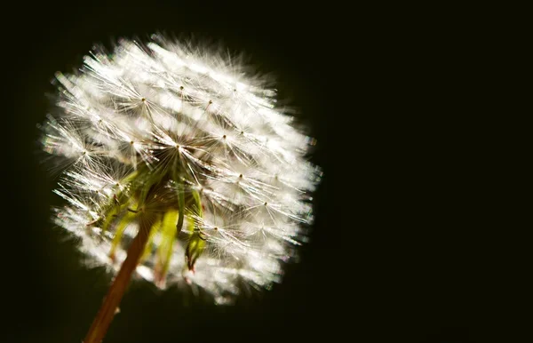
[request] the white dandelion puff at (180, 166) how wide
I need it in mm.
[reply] Approx. 43 mm.
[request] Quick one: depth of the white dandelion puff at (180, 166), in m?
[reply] Approx. 0.105 m.
